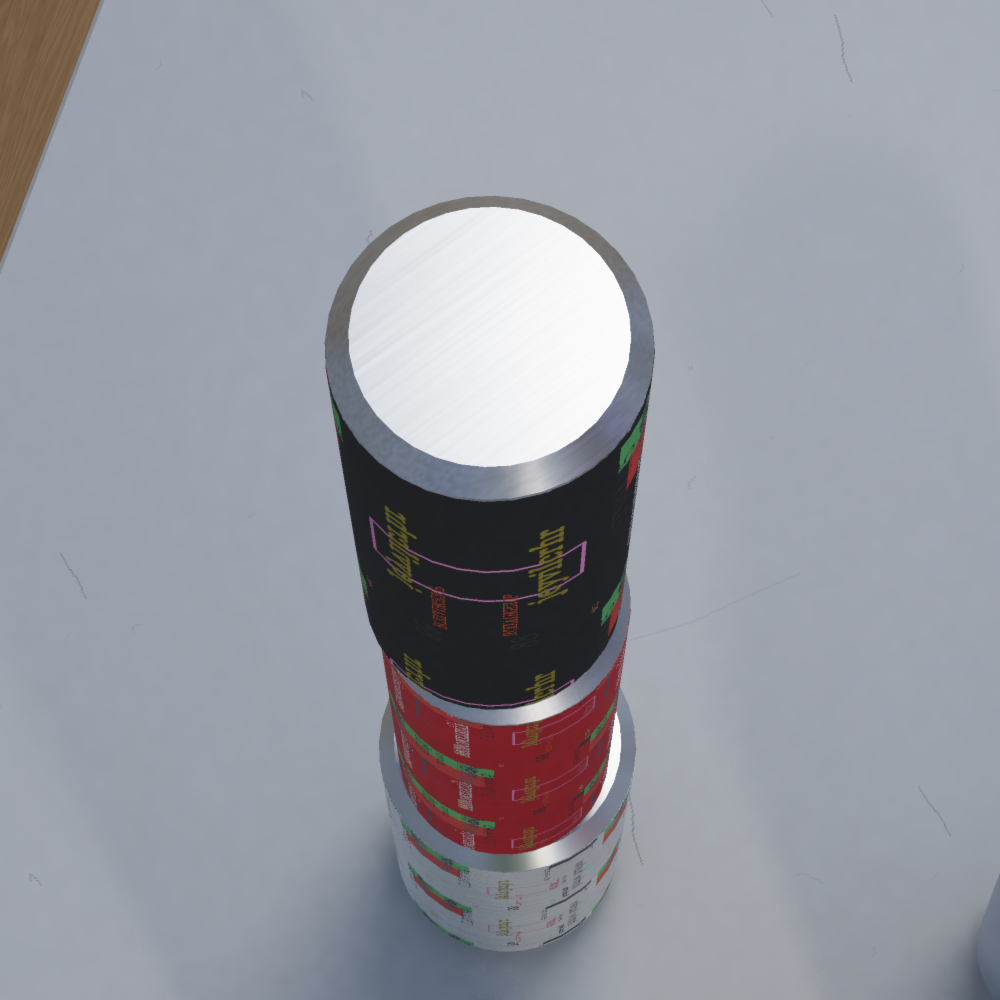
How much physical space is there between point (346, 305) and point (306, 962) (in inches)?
15.44

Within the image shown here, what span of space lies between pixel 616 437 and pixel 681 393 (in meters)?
0.42

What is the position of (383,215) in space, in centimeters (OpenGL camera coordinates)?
(-3.8, 9.3, -85.8)

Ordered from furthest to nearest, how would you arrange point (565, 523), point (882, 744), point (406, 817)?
point (882, 744)
point (406, 817)
point (565, 523)

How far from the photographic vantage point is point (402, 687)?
552 mm

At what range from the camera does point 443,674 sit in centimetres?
51.4

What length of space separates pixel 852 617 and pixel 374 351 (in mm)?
418

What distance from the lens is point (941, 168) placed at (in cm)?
86.3

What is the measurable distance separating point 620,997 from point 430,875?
0.320 feet

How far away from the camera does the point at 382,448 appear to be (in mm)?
416

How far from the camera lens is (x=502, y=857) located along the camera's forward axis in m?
0.66

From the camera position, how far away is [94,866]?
78.6cm

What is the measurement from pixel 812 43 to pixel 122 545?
0.28 meters

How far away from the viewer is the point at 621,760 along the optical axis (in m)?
0.67

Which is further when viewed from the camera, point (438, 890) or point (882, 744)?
point (882, 744)

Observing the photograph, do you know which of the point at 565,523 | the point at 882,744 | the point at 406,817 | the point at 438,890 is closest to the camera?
the point at 565,523

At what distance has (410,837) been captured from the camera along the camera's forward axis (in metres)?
0.68

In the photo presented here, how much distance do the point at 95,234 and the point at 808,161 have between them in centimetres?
23.4

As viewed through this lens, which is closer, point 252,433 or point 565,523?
point 565,523

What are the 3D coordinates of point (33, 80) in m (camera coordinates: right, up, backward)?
(-0.306, 0.275, -1.729)

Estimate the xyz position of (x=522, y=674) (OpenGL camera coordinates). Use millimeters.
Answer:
(4, -34, -510)

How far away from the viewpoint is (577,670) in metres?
0.53

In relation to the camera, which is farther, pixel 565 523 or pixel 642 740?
pixel 642 740
